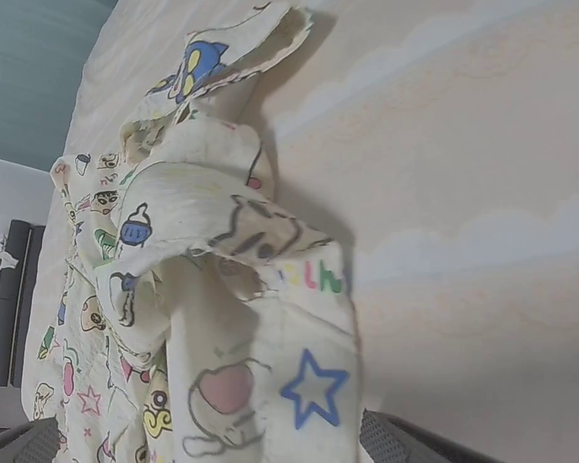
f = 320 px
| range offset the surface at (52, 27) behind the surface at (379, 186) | 39.7in. |
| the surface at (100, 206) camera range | 12.1in. |
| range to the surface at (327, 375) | 4.4in. |
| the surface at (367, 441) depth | 3.6in. |
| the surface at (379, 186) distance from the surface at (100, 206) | 11.7in. |
